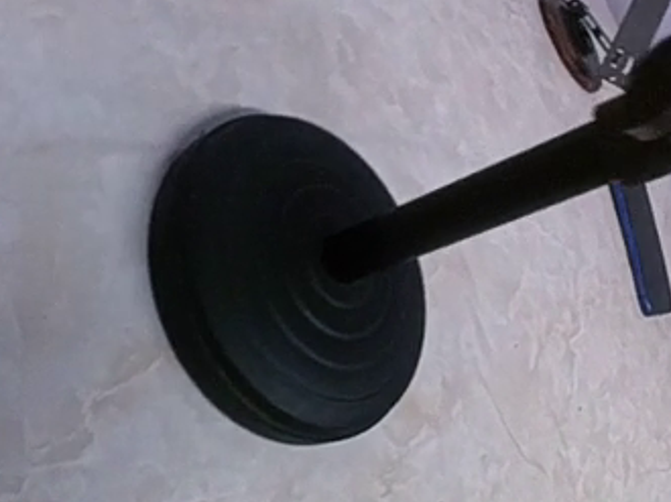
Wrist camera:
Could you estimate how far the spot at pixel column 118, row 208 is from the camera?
Around 20.2 cm.
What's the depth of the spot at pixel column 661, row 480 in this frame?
Around 46.4 cm.
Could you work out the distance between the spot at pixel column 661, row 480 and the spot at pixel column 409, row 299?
Around 32.8 cm.
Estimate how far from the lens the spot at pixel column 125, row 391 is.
Around 18.5 cm.
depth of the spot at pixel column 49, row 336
Around 17.4 cm.
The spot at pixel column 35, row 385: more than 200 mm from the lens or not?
No.
